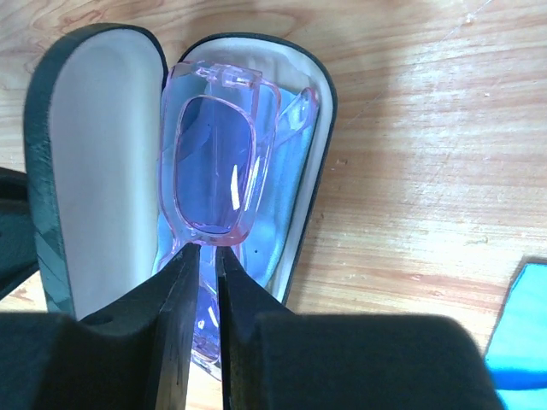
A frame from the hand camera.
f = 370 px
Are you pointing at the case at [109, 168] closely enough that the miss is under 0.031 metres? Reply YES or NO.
NO
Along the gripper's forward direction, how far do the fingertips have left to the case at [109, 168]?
0.011 metres
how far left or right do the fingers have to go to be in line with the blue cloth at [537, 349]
0.134 metres right
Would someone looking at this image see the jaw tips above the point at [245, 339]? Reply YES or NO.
YES
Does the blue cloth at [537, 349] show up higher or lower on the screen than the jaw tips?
lower
